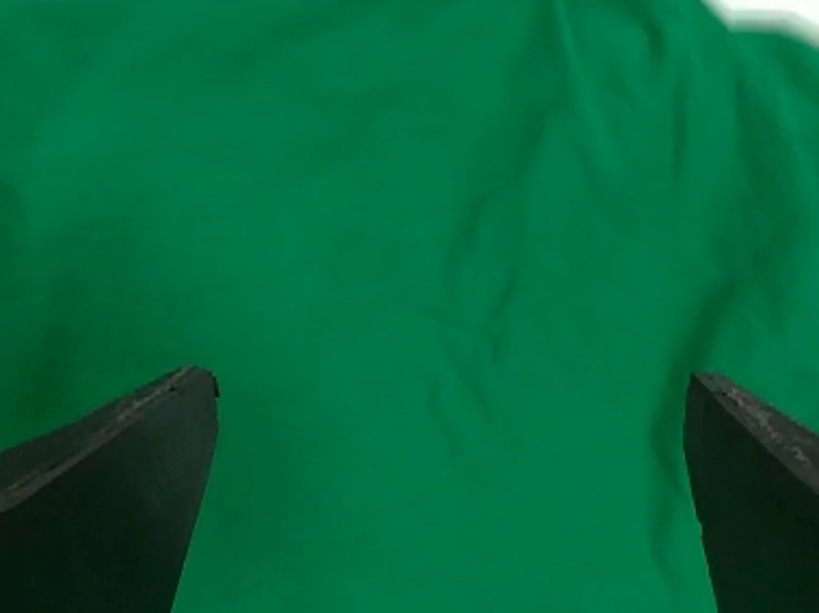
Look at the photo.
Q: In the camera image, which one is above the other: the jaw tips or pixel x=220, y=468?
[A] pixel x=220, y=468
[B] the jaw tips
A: [B] the jaw tips
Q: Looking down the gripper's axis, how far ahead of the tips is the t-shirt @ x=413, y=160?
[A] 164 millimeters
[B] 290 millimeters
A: [A] 164 millimeters
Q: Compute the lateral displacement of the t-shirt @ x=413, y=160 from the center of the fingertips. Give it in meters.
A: Left 0.020 meters
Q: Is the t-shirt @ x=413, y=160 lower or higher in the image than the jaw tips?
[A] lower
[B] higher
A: [B] higher
